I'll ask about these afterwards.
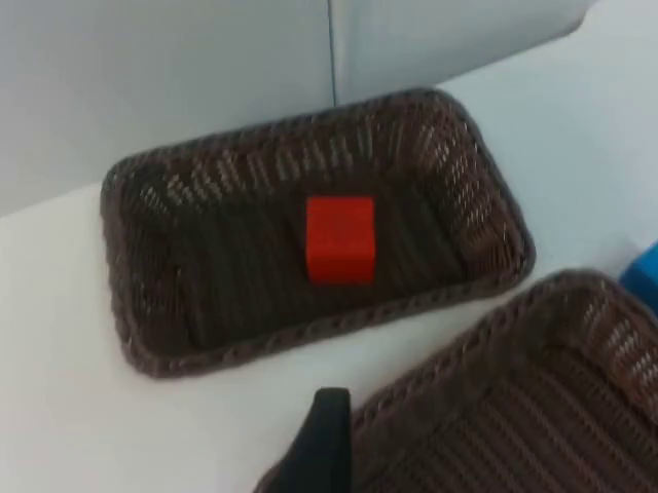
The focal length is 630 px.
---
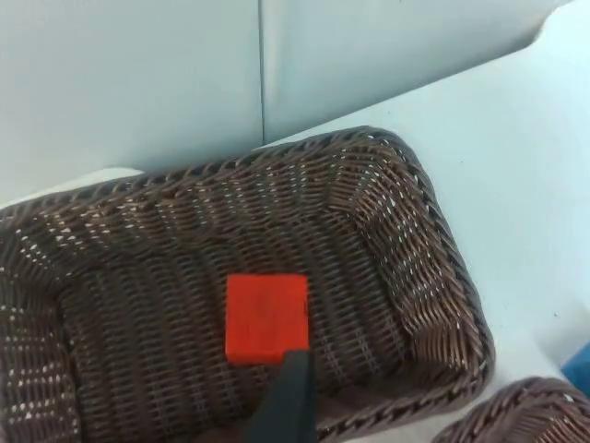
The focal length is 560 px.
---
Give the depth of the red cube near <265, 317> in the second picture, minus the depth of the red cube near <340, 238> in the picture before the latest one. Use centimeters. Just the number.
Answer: -11.4
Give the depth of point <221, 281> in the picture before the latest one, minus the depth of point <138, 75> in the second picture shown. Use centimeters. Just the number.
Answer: 12.0
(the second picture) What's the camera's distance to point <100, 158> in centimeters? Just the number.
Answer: 43.7
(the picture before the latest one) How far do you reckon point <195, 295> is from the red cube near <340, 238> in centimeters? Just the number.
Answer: 12.8
